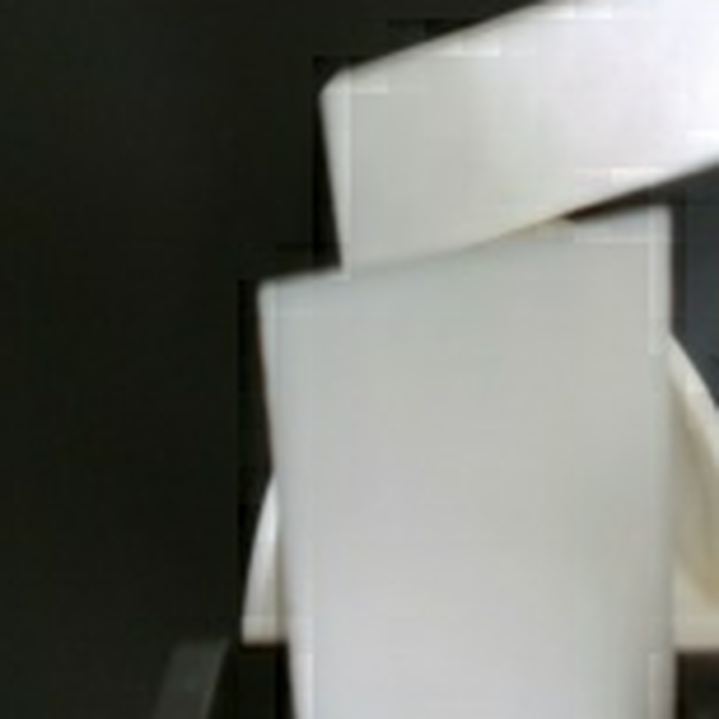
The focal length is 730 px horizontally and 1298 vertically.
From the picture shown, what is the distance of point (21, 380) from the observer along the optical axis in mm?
171

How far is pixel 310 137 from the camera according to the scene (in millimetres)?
159

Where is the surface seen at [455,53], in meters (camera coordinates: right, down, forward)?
(0.016, -0.030, 0.125)

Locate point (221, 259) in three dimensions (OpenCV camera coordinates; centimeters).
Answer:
(-3.0, -1.2, 16.4)

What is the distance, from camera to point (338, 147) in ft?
0.426

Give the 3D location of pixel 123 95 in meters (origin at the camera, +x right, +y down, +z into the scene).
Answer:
(-0.049, -0.031, 0.160)

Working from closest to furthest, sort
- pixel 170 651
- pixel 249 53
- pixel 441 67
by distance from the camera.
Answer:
pixel 441 67 → pixel 249 53 → pixel 170 651

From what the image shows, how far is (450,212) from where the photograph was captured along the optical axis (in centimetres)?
13.0

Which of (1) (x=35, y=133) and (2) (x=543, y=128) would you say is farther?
(1) (x=35, y=133)

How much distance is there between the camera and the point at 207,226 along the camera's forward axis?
0.535 feet

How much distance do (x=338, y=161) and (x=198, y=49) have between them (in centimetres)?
4.4

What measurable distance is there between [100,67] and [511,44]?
0.287ft

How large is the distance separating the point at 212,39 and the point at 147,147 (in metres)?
0.019

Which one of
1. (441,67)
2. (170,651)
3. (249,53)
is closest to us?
(441,67)

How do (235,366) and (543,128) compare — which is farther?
(235,366)

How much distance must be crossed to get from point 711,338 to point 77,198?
0.459 feet

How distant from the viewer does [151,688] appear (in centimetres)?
18.0

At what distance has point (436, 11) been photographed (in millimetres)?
153

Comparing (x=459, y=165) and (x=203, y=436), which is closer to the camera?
(x=459, y=165)

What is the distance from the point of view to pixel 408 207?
0.130 m

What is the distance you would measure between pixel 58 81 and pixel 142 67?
18 mm

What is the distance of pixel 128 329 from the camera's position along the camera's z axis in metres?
0.168

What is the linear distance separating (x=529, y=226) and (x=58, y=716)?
0.129 meters
